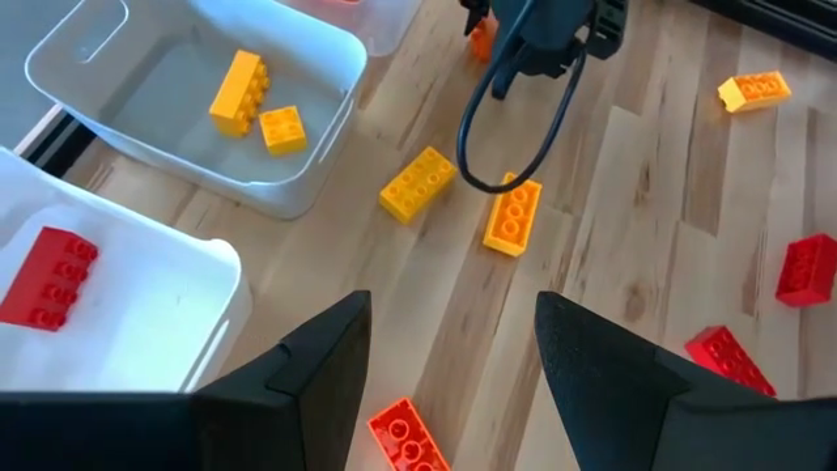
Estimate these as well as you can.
Tip to tip, the yellow brick at (428, 174) measures about 7 cm.
From the image, the width of the yellow brick at (428, 174) is estimated at 3 cm.
Looking through the camera, the yellow brick at (428, 174) is about 35 cm away.
The 3D distance between the yellow block at (242, 90) and the orange block at (515, 203) comes to 24 cm.
